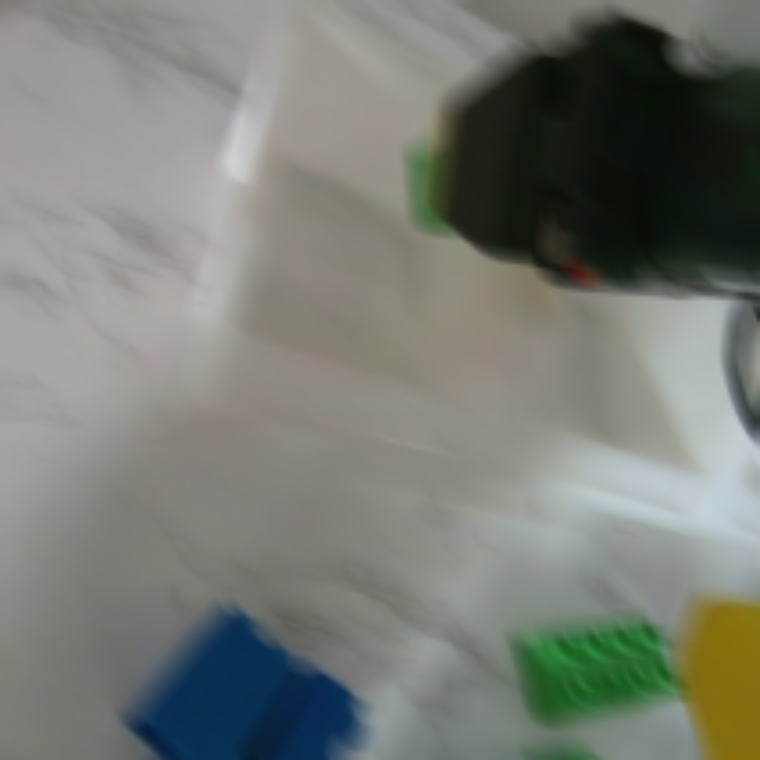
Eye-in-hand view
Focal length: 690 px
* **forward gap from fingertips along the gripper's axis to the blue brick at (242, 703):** 6.3 cm
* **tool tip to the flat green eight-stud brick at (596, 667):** 21.4 cm
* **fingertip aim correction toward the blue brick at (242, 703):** left 2.8 cm, down 9.8 cm
